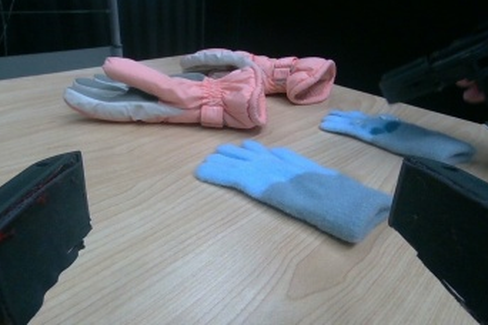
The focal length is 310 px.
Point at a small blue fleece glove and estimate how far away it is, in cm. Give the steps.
Location: (304, 188)
Opposite edges: (215, 152), (381, 222)
Size in the image = √((381 - 215)² + (222 - 152)²) = 180 px
True size ≈ 13.1 cm
Depth = focal length × true size / size in the image = 310 × 13.1 / 180 = 22.6 cm
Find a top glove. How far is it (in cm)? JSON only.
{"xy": [297, 77], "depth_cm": 37.9}
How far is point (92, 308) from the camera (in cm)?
14.1
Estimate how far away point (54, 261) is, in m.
0.077
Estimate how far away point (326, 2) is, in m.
0.868
